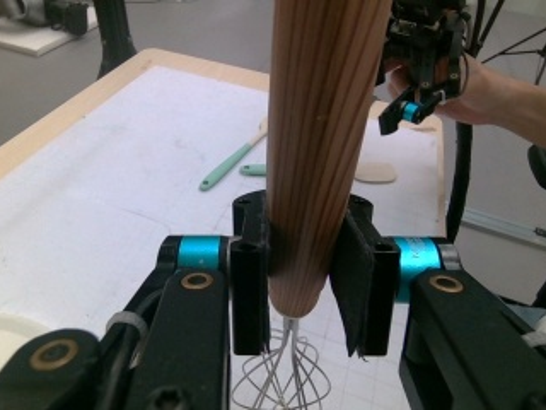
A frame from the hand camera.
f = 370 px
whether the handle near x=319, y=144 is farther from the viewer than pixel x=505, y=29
nope
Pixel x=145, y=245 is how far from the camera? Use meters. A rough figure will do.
Around 0.38 m.
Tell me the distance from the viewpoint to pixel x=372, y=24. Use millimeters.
63 mm from the camera.
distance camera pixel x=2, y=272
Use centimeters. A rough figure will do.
That's 34 cm.
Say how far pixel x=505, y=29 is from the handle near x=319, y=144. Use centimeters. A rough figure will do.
The distance is about 364 cm.
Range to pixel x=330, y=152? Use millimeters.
Close to 76 mm.
